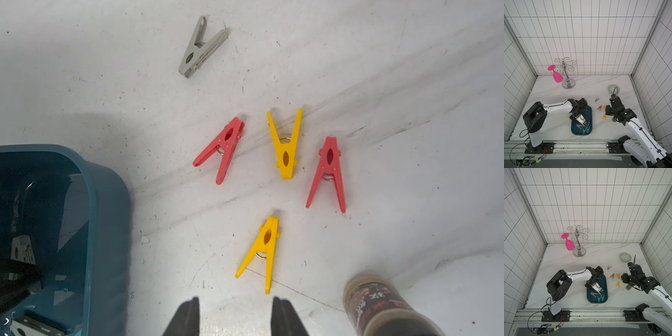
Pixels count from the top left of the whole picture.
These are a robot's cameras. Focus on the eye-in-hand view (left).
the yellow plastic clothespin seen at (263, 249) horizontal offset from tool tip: right by 2.0 centimeters
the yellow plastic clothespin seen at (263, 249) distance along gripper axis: 10.6 centimeters
